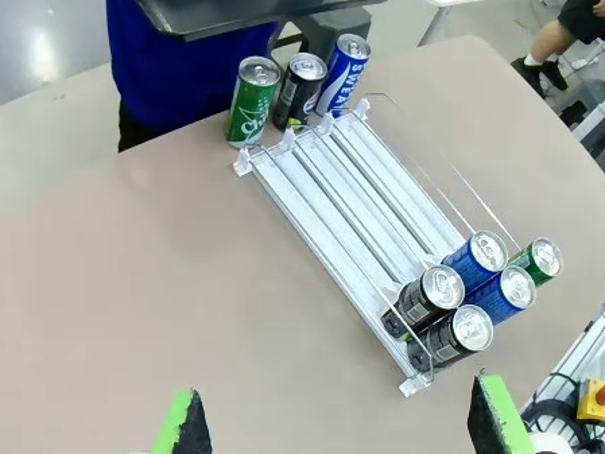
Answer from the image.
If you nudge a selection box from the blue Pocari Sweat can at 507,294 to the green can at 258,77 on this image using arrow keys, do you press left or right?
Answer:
Left
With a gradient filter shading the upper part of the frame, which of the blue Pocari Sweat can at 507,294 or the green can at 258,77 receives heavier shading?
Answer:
The green can
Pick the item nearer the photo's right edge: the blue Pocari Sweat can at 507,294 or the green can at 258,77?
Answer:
The blue Pocari Sweat can
